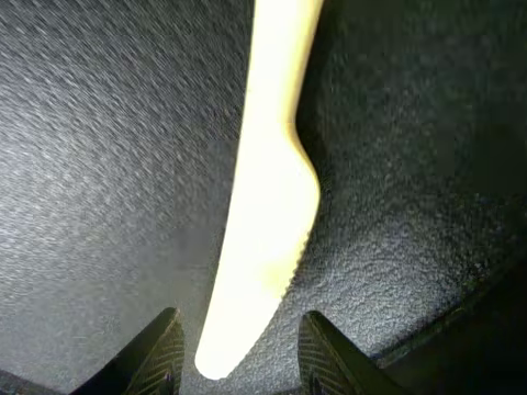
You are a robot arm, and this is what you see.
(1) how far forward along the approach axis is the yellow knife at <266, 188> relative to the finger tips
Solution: 1.7 cm
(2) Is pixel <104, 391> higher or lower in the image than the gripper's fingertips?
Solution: Lower
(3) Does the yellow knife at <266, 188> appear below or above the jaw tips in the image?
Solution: Above
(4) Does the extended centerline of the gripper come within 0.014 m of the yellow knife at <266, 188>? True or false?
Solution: False
